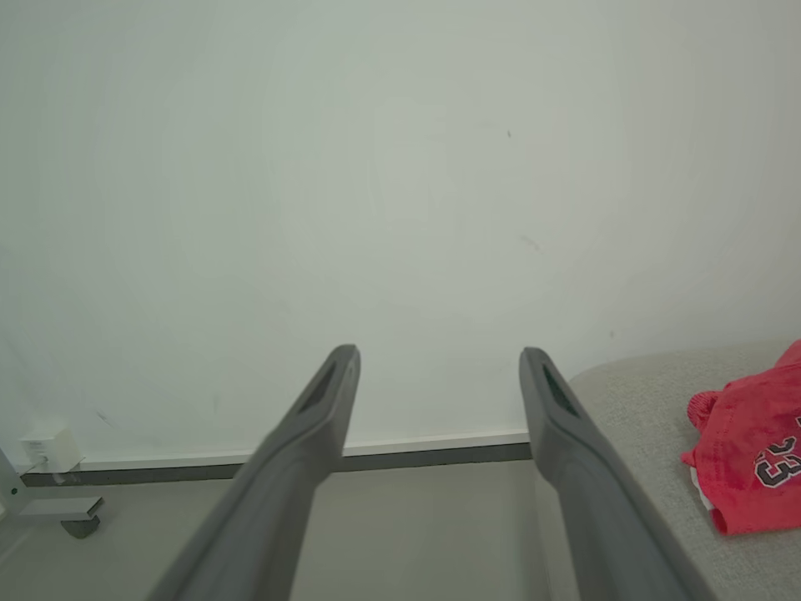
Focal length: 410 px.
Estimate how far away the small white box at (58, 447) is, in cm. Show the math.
Actual size ≈ 9.4 cm
Endpoints: (31, 461), (74, 440)
Apparent size = sqrt((74 - 31)^2 + (461 - 440)^2) = 48 px
Distance = focal length * actual size / apparent size = 410 * 9.4 / 48 = 80.3 cm
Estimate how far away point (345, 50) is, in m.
0.546
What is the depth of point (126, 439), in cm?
85.1
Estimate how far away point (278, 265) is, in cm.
67.7
